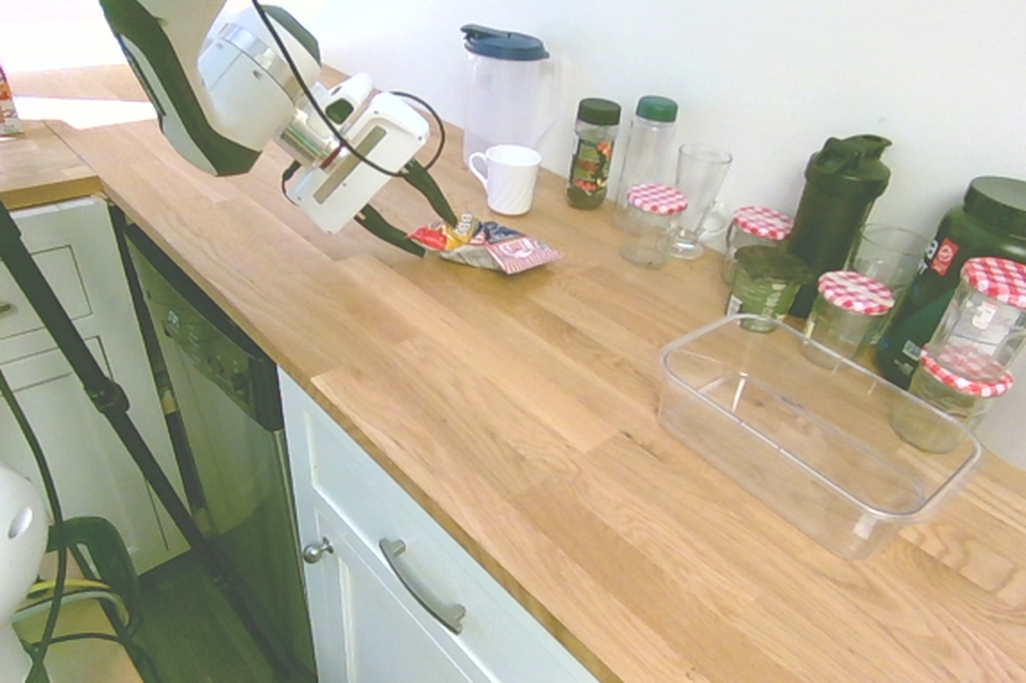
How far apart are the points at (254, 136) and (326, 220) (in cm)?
20.4
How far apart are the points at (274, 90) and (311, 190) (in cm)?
19.0
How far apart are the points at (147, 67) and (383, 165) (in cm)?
30.5
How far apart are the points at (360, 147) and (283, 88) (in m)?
0.14
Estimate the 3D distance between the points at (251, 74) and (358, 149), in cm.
17.0
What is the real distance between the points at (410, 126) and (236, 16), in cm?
20.1
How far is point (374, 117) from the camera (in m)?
0.79
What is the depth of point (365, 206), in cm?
89.5
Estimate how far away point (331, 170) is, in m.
0.85
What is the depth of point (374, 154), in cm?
82.9
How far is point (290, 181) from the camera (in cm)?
88.2
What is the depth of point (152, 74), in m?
0.57
